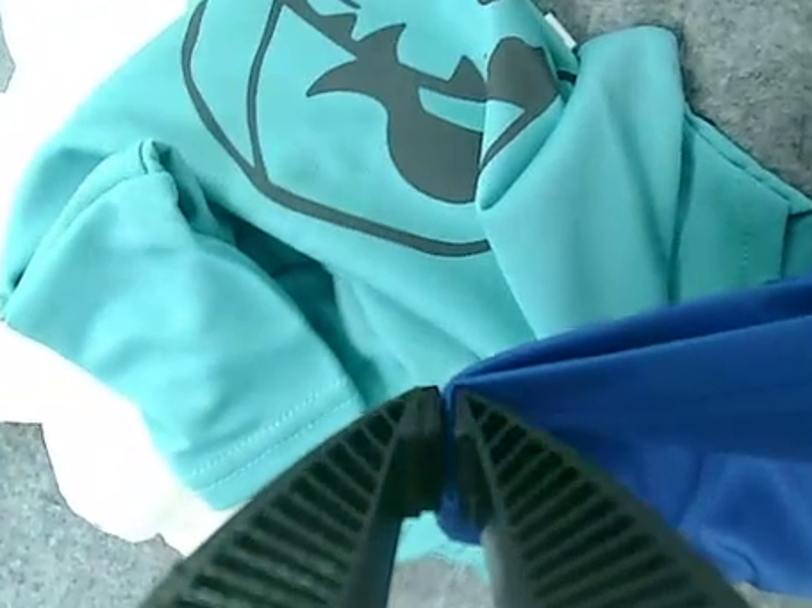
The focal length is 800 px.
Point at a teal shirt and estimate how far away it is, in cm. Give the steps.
Pixel: (357, 182)
Edges: (230, 506), (546, 24)
Apparent span = √((546 - 230)² + (506 - 24)²) = 576 px
Physical span ≈ 16.8 cm
Depth = focal length · physical span / apparent span = 800 · 16.8 / 576 = 23.3 cm
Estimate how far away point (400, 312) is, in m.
0.222
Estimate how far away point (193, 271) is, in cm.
20.8
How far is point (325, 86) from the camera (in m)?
0.223
